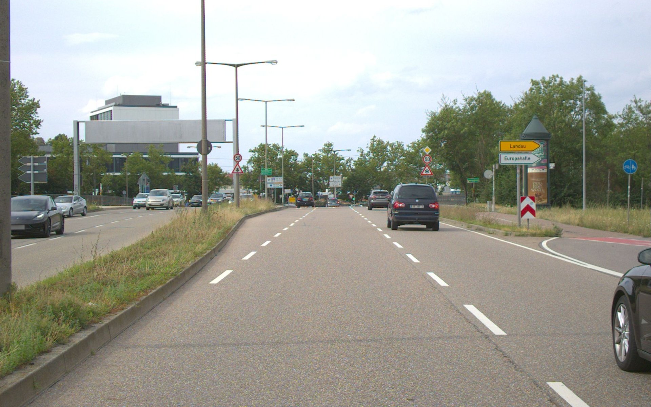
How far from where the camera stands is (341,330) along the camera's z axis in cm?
1221

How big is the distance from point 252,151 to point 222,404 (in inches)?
2833

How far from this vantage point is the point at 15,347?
8.57 m

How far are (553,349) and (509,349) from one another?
0.40 metres

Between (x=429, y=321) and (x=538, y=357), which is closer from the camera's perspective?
(x=538, y=357)

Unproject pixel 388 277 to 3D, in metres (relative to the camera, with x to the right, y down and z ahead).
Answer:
(1.08, 1.30, 19.41)

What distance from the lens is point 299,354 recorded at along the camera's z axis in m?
10.5

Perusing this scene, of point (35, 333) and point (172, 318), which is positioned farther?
point (172, 318)

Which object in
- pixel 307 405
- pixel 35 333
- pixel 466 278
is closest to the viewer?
pixel 307 405

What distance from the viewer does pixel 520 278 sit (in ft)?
64.6

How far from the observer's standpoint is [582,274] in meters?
20.7

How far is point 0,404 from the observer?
7130 mm

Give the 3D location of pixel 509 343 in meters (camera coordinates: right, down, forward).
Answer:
(1.80, 1.38, 11.20)

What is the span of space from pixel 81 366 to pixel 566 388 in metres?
3.81

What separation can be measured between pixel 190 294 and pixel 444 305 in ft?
11.7

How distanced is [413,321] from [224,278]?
6.40 m

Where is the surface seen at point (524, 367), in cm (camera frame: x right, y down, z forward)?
(170, 141, 980)

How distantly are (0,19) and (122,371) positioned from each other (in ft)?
10.7

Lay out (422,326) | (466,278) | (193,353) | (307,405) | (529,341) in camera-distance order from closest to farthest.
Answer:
(307,405), (193,353), (529,341), (422,326), (466,278)

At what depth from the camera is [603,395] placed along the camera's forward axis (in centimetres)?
847

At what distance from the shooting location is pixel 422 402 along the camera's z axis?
818 centimetres

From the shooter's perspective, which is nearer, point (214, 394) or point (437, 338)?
point (214, 394)

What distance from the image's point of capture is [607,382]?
9.04 m
